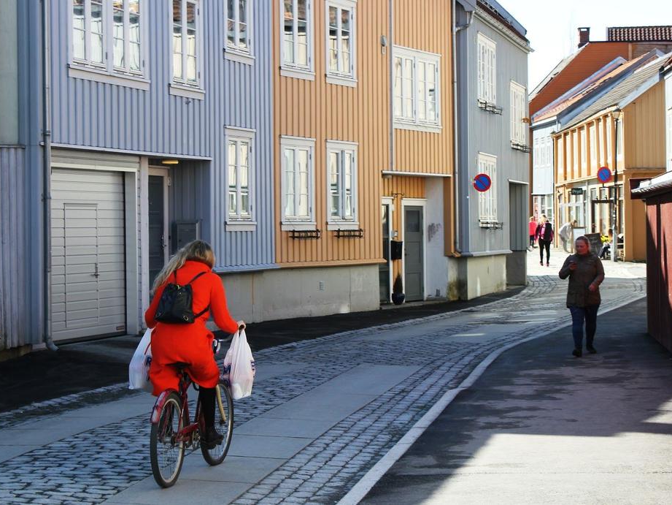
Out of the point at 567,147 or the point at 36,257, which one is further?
the point at 567,147

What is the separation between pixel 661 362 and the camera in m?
14.8

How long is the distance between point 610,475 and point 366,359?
8194 mm

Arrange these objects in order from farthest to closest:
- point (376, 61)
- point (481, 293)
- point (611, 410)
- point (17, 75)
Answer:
point (481, 293)
point (376, 61)
point (17, 75)
point (611, 410)

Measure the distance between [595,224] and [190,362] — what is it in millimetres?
49332

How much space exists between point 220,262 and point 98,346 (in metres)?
4.03

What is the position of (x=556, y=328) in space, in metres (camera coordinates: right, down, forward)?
(3.96, 1.36, 20.71)

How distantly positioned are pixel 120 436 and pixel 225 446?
1.44m

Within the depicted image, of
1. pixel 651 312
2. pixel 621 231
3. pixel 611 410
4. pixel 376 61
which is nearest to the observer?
pixel 611 410

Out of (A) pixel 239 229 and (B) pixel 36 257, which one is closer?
(B) pixel 36 257

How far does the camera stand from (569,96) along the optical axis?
2744 inches

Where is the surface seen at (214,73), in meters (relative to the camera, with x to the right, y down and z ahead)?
(-2.06, -3.04, 19.62)

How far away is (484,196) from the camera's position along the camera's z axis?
104ft

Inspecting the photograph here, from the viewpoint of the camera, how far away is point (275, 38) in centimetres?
2186

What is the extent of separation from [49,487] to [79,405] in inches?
173

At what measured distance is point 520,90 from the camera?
36.4 m

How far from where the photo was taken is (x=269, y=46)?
70.8 feet

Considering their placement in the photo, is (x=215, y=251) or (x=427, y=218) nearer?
(x=215, y=251)

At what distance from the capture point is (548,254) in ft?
151

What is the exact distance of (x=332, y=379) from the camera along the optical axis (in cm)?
1366

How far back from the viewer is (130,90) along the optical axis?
1723 centimetres

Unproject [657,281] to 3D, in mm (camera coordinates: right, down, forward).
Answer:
(4817, 427, 17265)

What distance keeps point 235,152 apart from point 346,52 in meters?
5.14
